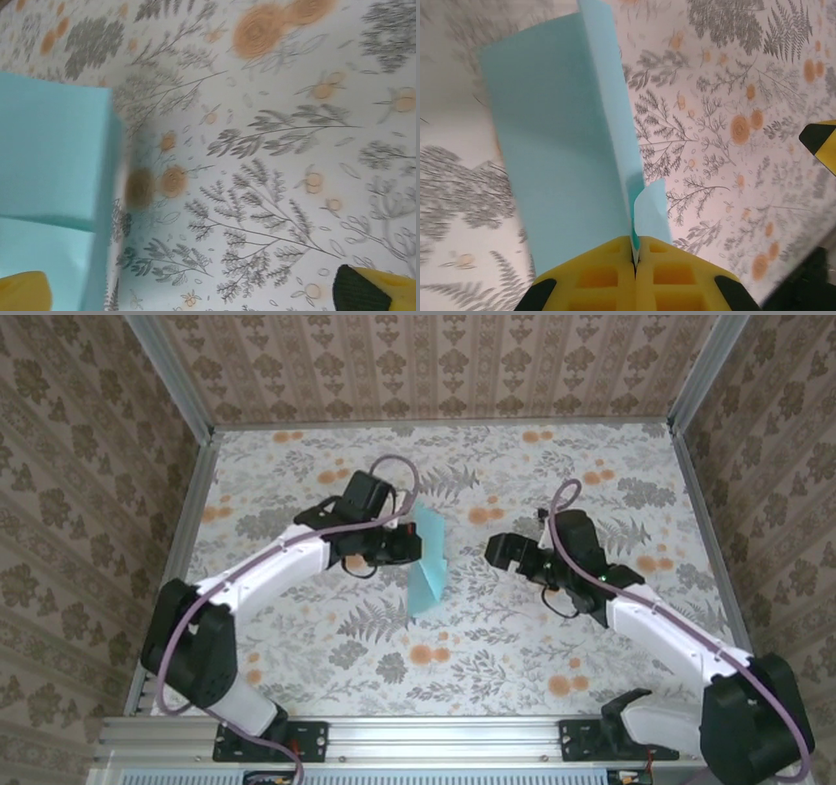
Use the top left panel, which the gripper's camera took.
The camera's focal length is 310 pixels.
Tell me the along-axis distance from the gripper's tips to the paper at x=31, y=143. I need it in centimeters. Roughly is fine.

I'd say 12 cm.

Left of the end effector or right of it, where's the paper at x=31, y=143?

I'm going with left.

